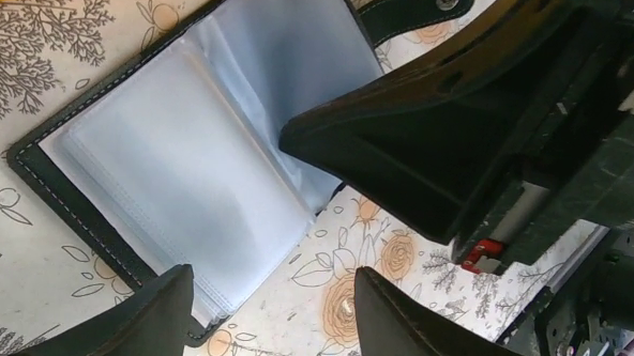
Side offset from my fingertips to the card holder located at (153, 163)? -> left 0.045 metres
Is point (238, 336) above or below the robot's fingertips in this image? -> below
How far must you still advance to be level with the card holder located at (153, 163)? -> around 0.042 metres
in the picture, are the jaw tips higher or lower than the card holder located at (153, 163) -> lower
